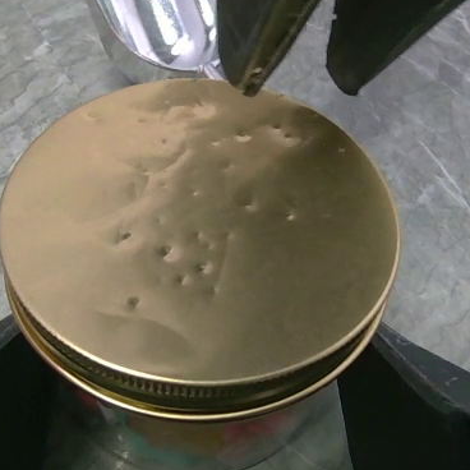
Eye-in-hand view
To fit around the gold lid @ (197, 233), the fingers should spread 76 mm.
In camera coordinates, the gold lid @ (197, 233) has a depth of 98 mm.
